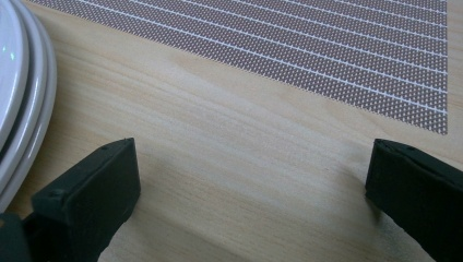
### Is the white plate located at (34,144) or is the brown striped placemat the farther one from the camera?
The brown striped placemat.

